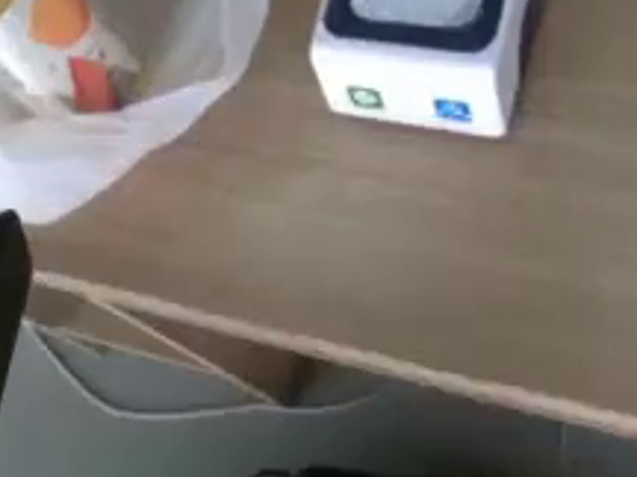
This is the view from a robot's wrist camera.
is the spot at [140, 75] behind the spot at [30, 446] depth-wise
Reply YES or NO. NO
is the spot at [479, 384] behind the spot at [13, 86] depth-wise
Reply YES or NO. NO
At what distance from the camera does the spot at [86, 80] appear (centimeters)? Roughly 49.5 cm from the viewpoint.
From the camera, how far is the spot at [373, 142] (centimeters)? Its depth is about 47.7 cm.
